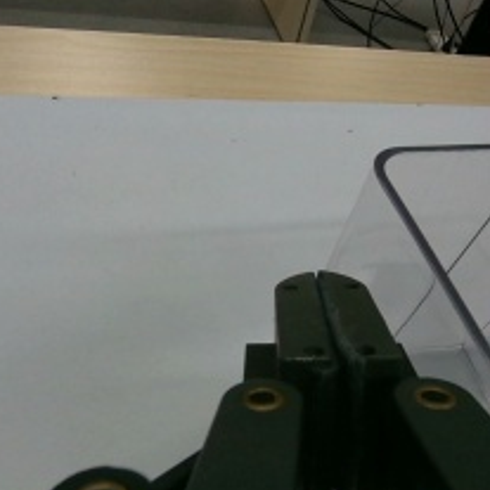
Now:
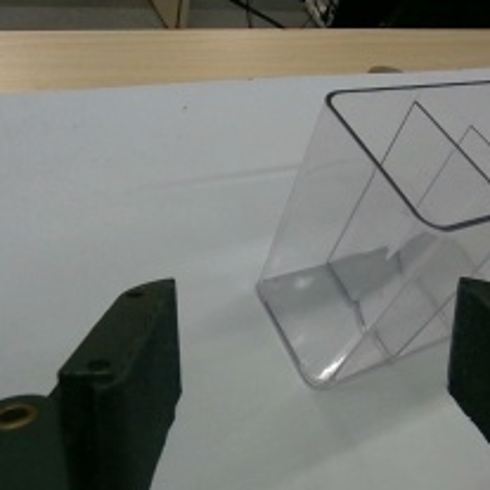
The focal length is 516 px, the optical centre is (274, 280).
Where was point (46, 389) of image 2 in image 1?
[191, 454]
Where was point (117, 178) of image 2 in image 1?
[276, 204]
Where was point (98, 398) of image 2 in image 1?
on the gripper
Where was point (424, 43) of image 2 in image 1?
out of view
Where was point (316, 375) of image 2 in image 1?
out of view
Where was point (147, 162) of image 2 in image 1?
[310, 188]
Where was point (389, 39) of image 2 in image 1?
out of view
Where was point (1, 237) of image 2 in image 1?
[151, 259]
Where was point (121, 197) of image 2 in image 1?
[281, 226]
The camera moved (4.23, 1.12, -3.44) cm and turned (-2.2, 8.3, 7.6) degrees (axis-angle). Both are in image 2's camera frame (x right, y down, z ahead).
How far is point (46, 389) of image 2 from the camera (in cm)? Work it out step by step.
Same point in image 1: (191, 454)
Lens distortion: small
Corrected for the turn = (191, 454) rotated by (2.2, -8.3, -7.6) degrees = (137, 452)
Disparity in x = 137 - 46 = 91 px
Pixels from centre = 137 - 274 = -137 px
Depth = (focal length * move right - pixels from centre * move ahead) / disparity = (516 * 4.23 - (-137) * (-3.44)) / 91 = (2182.68 - 471.28) / 91 = 1711.4 / 91 = 18.8 cm
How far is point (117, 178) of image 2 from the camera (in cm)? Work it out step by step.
Same point in image 1: (276, 204)
Lens distortion: small
Corrected for the turn = (276, 204) rotated by (2.2, -8.3, -7.6) degrees = (189, 188)
Disparity in x = 189 - 117 = 72 px
Pixels from centre = 189 - 274 = -85 px
Depth = (focal length * move right - pixels from centre * move ahead) / disparity = (516 * 4.23 - (-85) * (-3.44)) / 72 = (2182.68 - 292.4) / 72 = 1890.28 / 72 = 26.3 cm
